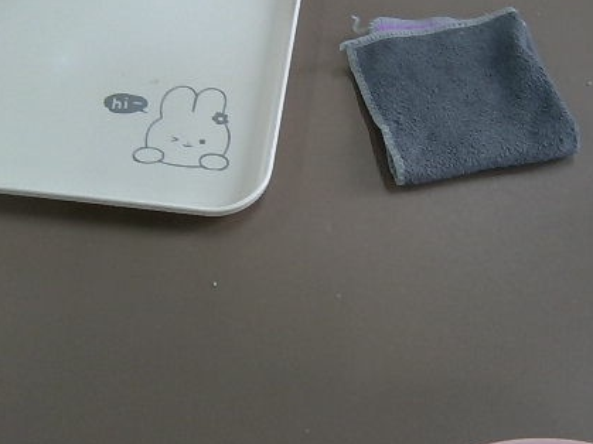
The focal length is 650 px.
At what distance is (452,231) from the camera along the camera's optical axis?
1.338 ft

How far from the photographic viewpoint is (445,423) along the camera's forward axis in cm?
35.2

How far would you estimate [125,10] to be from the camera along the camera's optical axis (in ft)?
1.694

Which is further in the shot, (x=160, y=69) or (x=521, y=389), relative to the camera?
(x=160, y=69)

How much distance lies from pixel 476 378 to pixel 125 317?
20.7 cm

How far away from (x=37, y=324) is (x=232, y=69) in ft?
0.721

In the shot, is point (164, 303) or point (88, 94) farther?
point (88, 94)

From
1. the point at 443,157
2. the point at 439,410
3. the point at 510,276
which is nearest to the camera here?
the point at 439,410

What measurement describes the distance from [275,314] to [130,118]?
18.1 cm

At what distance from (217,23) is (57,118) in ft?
0.451

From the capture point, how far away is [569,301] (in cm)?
38.1

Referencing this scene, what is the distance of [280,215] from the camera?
1.382ft

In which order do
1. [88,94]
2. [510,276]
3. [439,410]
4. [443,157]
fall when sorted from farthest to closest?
[88,94] > [443,157] > [510,276] > [439,410]

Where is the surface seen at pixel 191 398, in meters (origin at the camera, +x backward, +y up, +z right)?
(-0.368, -0.098, -0.058)

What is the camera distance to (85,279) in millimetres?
408

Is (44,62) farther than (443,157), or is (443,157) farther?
(44,62)

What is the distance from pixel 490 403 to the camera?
1.167ft

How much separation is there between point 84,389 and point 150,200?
12.5cm

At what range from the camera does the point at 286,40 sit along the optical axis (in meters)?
0.494

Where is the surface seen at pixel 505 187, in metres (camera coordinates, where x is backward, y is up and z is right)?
(-0.420, 0.023, 0.137)

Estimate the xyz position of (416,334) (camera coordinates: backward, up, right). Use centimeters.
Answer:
(-37.8, -6.6, 7.0)

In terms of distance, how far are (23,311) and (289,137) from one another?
0.200 meters

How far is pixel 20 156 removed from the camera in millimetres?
455
